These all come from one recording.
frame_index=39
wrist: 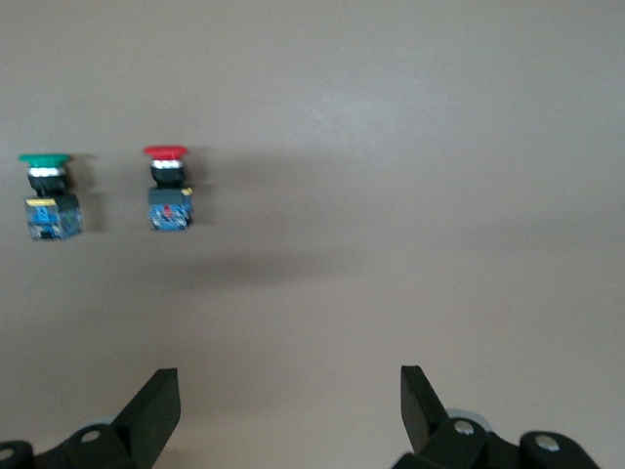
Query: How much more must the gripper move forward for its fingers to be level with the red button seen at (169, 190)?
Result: Roughly 199 millimeters.
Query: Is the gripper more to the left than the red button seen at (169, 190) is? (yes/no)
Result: No.
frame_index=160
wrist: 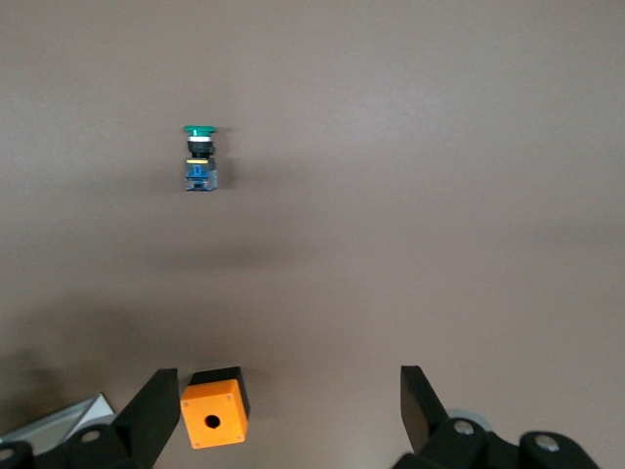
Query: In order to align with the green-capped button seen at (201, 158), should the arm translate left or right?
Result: Left.
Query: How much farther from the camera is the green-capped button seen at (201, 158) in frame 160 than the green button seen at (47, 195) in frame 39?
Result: 113 millimeters.
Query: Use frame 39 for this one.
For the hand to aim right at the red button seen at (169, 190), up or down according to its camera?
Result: Up.
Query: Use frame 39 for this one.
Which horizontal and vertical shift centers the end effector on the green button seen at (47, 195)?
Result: Left by 232 millimeters, up by 75 millimeters.
